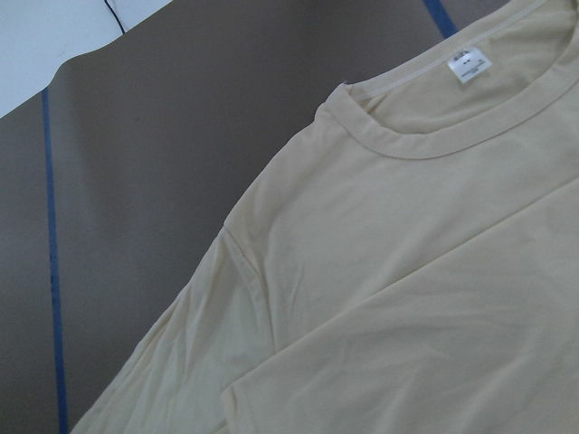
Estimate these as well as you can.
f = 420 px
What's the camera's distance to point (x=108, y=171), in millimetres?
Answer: About 409mm
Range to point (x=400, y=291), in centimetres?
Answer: About 26cm
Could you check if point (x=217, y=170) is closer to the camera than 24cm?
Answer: No
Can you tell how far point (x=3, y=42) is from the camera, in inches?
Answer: About 30in
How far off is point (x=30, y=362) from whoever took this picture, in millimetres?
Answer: About 385mm
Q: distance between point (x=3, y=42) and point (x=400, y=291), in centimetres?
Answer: About 86cm
